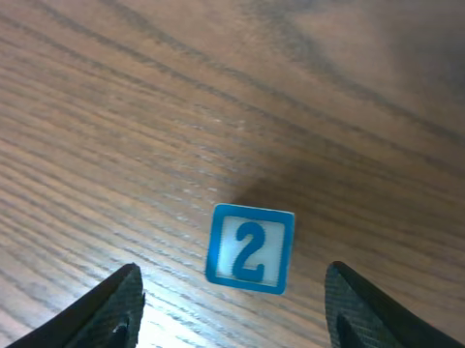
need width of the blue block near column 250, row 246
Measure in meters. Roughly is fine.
0.03m
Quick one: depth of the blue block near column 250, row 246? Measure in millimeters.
111mm
